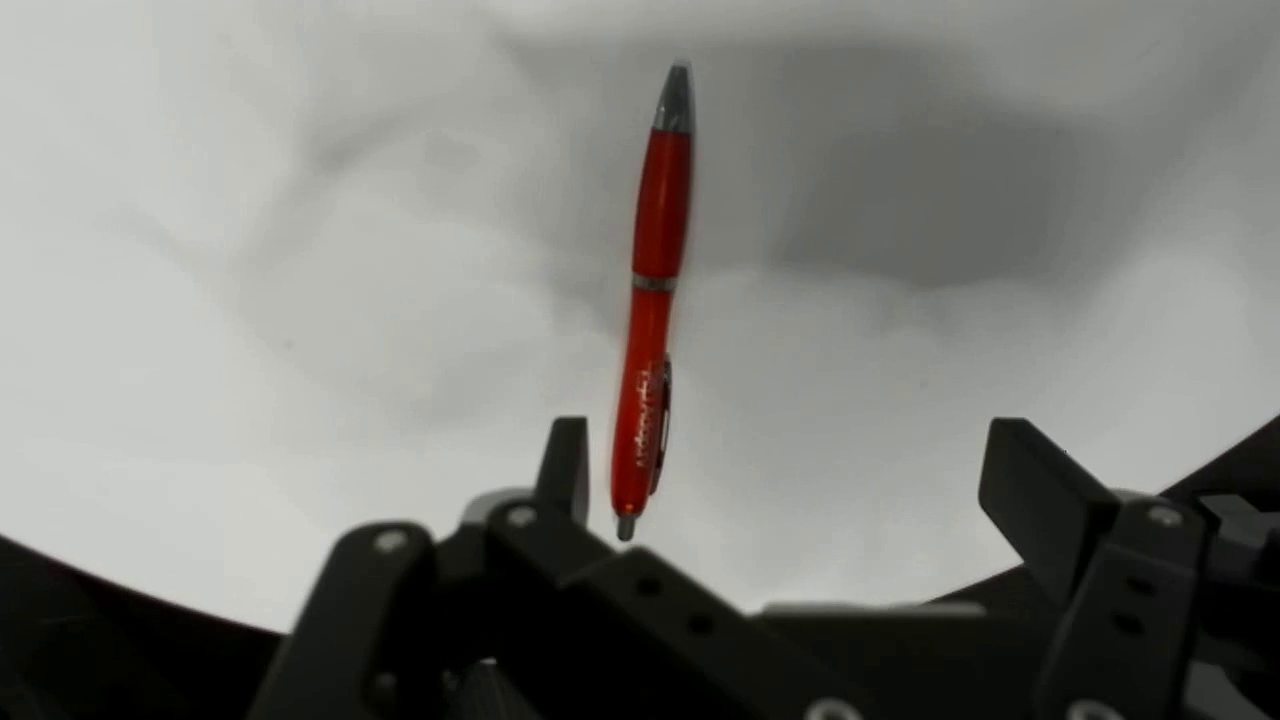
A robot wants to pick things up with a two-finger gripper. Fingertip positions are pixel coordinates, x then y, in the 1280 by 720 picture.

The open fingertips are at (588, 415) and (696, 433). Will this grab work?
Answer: Yes

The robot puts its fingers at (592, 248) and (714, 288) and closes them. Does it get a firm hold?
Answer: Yes

